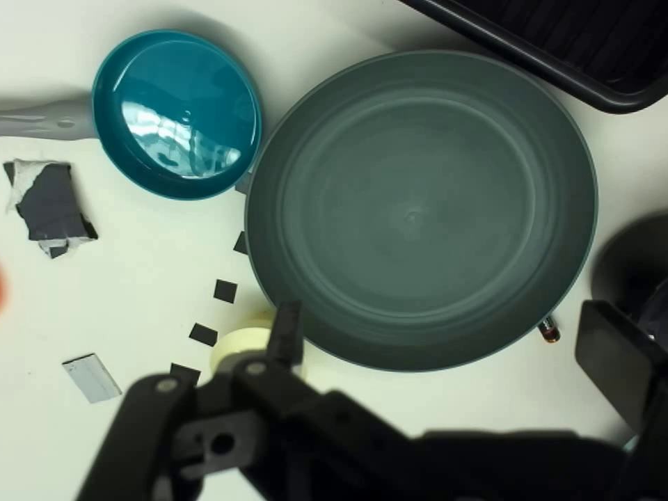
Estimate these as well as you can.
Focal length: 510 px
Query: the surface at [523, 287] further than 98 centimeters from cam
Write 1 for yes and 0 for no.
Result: 0
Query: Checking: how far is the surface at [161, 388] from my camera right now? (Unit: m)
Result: 0.106 meters
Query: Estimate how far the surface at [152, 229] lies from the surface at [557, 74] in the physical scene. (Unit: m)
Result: 0.316 meters
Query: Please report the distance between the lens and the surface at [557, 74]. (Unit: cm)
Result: 32.8 centimeters
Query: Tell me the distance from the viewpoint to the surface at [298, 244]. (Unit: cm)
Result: 40.6 centimeters
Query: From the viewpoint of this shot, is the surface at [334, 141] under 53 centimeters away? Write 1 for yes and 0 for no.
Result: 1
